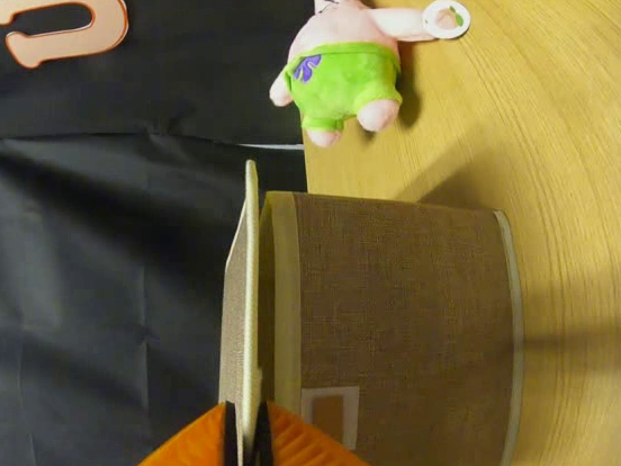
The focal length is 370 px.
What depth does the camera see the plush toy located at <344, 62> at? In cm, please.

33.8 cm.

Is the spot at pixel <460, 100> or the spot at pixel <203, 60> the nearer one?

The spot at pixel <460, 100>.

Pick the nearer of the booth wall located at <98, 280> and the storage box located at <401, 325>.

The storage box.

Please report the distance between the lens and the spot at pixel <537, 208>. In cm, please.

22.1 cm.

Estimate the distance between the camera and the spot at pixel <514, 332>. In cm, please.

21.7 cm.

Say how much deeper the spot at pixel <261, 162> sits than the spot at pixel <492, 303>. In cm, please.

80.6 cm.

